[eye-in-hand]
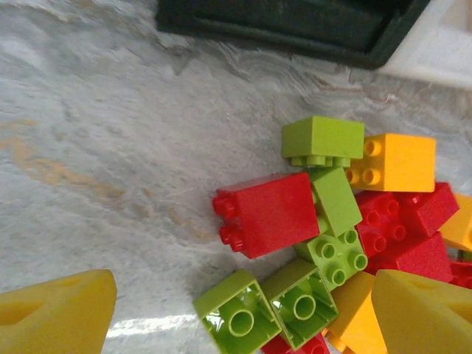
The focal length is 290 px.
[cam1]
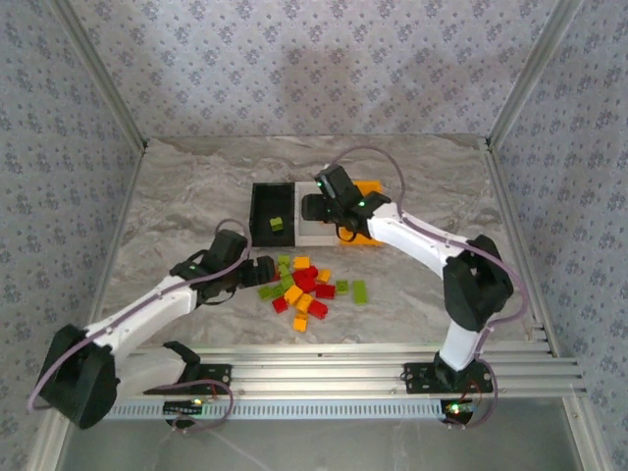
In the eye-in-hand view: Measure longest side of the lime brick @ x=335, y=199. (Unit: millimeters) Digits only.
35
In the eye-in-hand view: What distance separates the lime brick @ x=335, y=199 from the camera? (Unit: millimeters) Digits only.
145
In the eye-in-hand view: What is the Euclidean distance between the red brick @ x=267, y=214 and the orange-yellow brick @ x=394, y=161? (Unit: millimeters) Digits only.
80
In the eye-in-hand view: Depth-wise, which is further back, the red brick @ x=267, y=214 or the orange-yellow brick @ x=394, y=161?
orange-yellow brick
